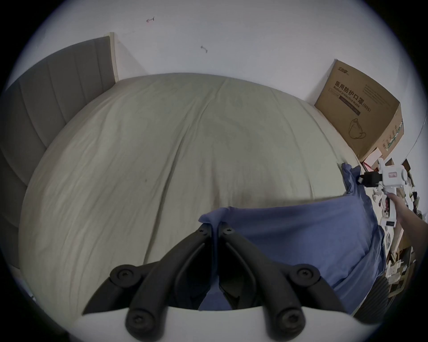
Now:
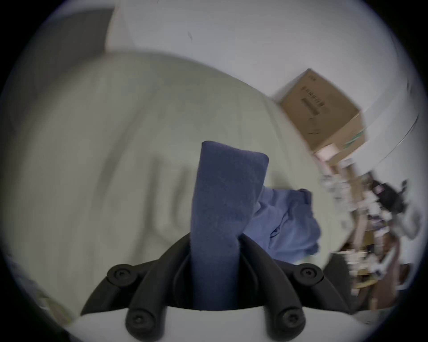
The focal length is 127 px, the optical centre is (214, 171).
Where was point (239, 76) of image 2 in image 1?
[268, 81]
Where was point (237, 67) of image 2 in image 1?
[264, 71]
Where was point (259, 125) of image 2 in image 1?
[315, 153]
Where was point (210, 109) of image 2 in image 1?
[257, 146]
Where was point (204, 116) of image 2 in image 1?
[252, 162]
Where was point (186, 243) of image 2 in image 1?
on the gripper
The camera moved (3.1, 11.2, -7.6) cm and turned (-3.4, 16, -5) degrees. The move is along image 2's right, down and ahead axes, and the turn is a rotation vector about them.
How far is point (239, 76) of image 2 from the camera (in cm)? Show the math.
In image 1: (268, 81)
Lens distortion: too large to triangulate
Depth by eye ~ 77.5 cm
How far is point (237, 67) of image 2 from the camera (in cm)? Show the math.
In image 1: (264, 71)
Lens distortion: too large to triangulate
Depth by eye ~ 70.6 cm
